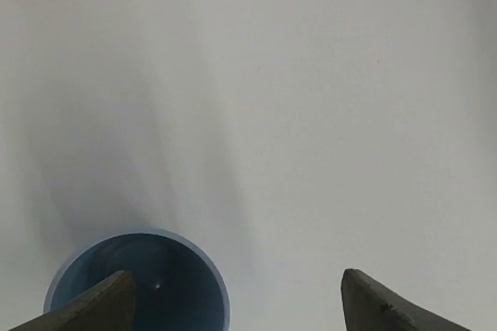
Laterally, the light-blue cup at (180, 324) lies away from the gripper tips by 34 millimeters left.
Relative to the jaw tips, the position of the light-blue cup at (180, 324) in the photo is lower.
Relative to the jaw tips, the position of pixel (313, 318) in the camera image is lower.
